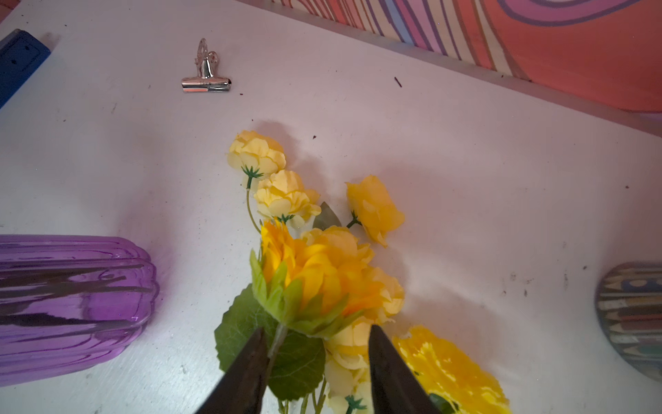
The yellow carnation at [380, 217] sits 11.5 centimetres from the gripper's fingertips.
